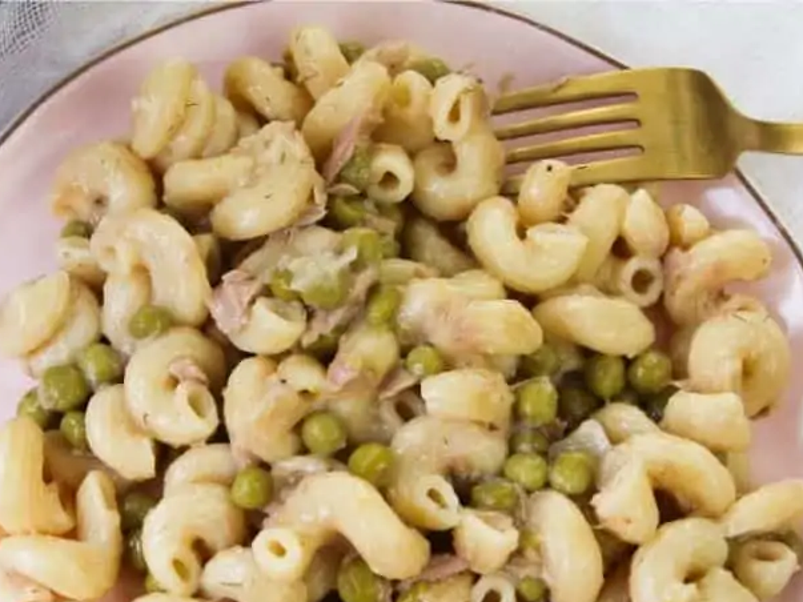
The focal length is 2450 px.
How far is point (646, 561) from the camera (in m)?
0.559
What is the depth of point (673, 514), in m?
0.583
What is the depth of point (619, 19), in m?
0.663
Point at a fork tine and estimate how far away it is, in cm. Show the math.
Position in the image: (567, 91)
Edges: (494, 105), (635, 79)
Apparent size = √((635 - 494)² + (105 - 79)²) = 143 px
Physical size ≈ 3.6 cm
Depth = focal length × physical size / apparent size = 2450 × 3.6 / 143 = 61.7 cm
